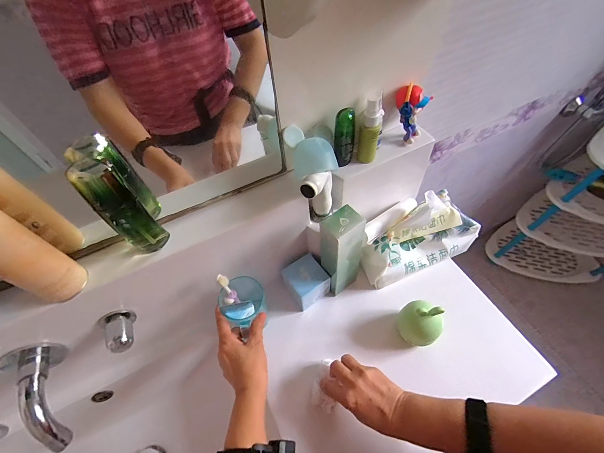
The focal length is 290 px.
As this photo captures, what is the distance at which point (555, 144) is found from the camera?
99.2 cm

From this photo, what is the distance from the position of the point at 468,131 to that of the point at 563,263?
123.4cm

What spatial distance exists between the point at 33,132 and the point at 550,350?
8.964 ft

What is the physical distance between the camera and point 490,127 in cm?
71.0

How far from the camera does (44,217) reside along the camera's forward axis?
13.61 inches

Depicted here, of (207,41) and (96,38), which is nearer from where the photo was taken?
(96,38)

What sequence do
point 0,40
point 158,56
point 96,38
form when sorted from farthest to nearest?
point 0,40
point 158,56
point 96,38

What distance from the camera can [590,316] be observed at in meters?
1.16

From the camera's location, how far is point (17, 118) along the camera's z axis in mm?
1517

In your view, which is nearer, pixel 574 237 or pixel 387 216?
pixel 387 216

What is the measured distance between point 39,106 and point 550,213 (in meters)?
2.63

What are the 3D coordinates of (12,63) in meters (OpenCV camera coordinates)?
(-1.480, -0.833, 1.480)

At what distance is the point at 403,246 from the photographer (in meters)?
0.53

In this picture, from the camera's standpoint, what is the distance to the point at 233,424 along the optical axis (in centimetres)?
34.4

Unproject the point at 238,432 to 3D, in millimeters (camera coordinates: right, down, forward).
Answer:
(-73, 237, 333)

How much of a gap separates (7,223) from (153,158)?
0.35m

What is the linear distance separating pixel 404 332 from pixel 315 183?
0.953 ft

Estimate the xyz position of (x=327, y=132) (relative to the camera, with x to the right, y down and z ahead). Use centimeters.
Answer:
(3.7, -13.7, 42.3)

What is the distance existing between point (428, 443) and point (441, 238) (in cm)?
31.4

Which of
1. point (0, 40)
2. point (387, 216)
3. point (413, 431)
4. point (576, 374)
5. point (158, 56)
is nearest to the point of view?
point (413, 431)

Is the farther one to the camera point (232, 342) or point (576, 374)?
point (576, 374)

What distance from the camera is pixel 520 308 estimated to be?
1.27 meters

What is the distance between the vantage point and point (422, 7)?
0.39 metres
